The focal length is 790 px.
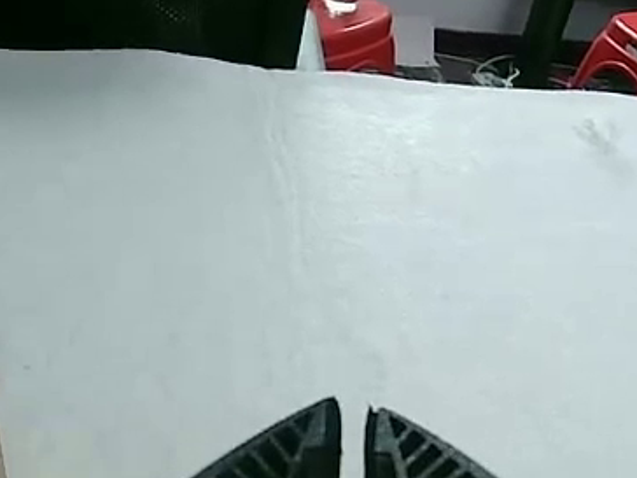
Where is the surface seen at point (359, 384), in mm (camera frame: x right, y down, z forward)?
(14, 51, 274)

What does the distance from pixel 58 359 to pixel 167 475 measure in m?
0.060

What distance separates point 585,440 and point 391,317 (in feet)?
0.281

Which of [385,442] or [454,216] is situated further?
[454,216]

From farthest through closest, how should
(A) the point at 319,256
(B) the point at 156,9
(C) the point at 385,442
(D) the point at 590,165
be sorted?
(B) the point at 156,9 > (D) the point at 590,165 > (A) the point at 319,256 > (C) the point at 385,442

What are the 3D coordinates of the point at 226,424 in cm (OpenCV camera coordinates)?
(-3.0, 6.0, 25.4)

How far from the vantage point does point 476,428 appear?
0.264 m

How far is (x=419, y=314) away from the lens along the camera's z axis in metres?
0.307

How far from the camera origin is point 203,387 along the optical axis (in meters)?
0.266

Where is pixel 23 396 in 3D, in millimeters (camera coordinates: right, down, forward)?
(-92, 50, 255)

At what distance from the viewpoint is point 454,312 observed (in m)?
0.310

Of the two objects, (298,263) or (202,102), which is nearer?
(298,263)

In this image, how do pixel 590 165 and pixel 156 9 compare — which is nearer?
pixel 590 165

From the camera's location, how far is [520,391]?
280mm

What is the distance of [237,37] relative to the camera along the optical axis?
1.889 feet

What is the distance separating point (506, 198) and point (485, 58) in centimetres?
177.7

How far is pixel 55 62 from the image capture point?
427 mm

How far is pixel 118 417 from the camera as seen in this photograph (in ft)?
0.827

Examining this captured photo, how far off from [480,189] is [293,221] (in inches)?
3.93

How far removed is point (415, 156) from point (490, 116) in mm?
70

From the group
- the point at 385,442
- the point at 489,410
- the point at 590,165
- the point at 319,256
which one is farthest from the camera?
the point at 590,165

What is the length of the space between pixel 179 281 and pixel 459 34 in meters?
1.856

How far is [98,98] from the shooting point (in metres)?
0.404
